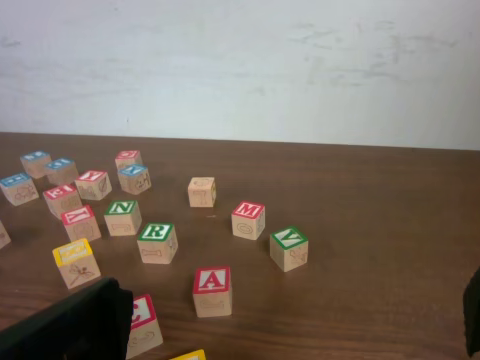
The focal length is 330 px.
TCP lateral offset to the block near x=74, y=256: Left by 19.9 centimeters
TCP lateral offset to the cube near x=289, y=241: Right by 0.7 centimeters
the block near x=74, y=256 ahead of fingertips along the gripper's axis: 17.6 centimeters
forward distance from fingertips along the approach axis to the cube near x=289, y=241: 20.1 centimeters
